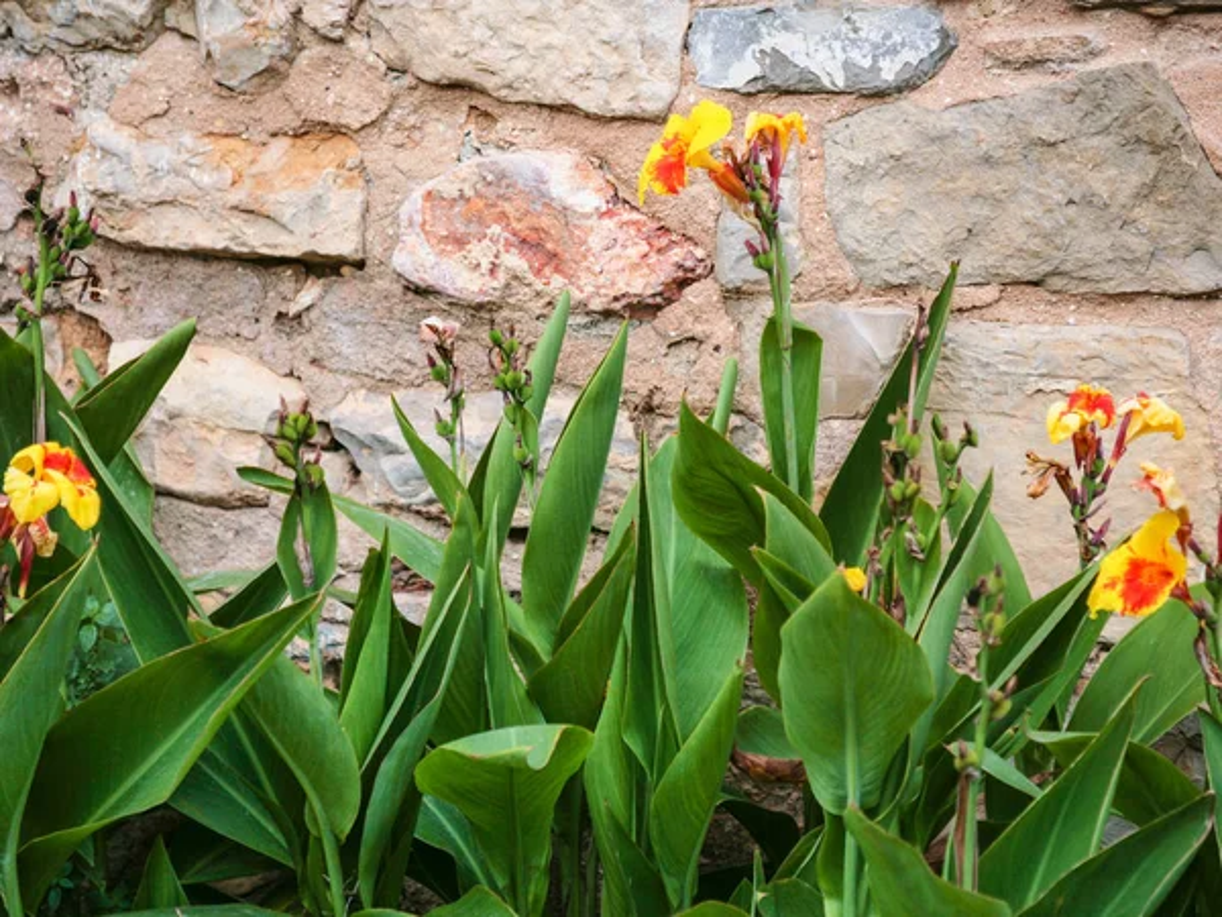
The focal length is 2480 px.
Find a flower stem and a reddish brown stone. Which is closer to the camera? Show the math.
Flower stem: at (785, 353), depth ≈ 225.0 cm
Reddish brown stone: at (538, 235), depth ≈ 268.6 cm
Compare the depths: 225.0 < 268.6
Closer: flower stem
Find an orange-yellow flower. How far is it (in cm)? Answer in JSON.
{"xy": [1141, 571], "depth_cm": 193.0}
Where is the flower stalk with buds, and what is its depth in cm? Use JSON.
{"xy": [752, 206], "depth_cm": 235.3}
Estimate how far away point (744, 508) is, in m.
2.262
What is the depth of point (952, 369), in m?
2.551
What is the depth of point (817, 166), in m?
2.580
